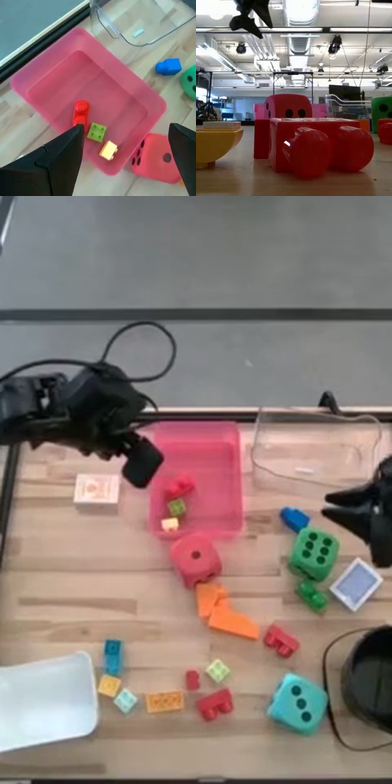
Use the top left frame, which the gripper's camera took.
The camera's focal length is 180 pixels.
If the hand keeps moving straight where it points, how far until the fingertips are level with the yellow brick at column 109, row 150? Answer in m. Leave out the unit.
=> 0.194
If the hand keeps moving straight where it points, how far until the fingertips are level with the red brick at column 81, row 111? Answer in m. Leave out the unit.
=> 0.224
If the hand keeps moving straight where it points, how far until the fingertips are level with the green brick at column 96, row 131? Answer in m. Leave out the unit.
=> 0.220
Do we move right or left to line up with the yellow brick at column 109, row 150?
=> left
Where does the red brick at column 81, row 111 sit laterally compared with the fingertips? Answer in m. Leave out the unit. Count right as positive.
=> -0.071
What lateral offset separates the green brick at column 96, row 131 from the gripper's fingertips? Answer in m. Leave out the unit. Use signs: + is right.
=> -0.041
